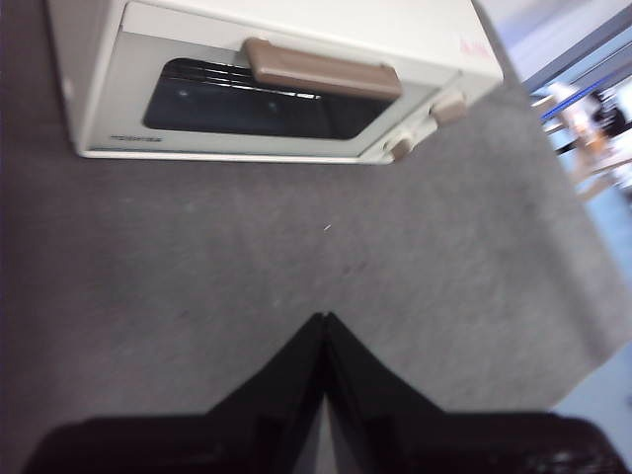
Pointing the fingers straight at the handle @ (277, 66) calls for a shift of 3.1 cm left and 7.3 cm up.
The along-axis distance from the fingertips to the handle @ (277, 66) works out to 21.6 cm.
